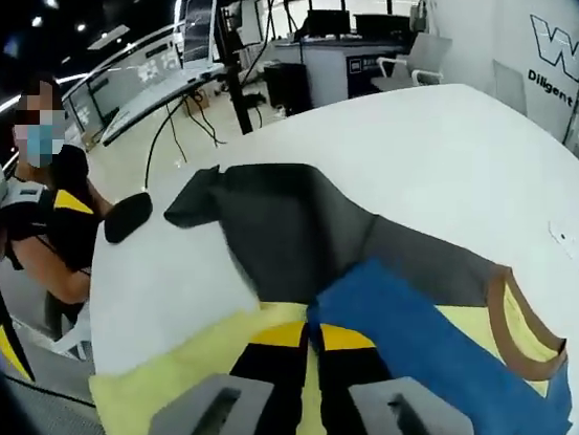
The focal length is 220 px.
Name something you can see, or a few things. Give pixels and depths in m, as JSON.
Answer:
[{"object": "dark sleeve", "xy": [275, 223], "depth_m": 0.215}, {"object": "blue sleeve", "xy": [420, 348], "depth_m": 0.113}]

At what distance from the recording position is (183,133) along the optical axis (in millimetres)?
2524

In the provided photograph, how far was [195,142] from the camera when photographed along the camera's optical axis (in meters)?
2.23

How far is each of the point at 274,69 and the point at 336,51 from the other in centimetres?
75.6

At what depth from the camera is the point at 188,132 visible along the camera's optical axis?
250.9 cm

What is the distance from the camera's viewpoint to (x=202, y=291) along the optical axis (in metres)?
0.18

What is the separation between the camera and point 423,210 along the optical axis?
19.9 cm

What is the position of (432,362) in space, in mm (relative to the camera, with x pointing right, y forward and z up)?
(96, 103, -100)

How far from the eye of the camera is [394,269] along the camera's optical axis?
16.2 centimetres

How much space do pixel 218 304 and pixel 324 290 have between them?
3.59 inches

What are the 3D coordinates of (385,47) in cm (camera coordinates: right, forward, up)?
(82.7, 141.3, 154.8)

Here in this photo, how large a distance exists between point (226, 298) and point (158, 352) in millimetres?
89

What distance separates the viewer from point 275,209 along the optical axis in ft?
0.75

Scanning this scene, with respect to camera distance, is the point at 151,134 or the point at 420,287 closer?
the point at 420,287

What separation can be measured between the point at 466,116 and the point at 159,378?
0.66m

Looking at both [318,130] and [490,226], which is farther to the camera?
[318,130]

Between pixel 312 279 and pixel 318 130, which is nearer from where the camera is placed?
pixel 312 279

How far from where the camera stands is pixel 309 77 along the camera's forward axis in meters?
1.87
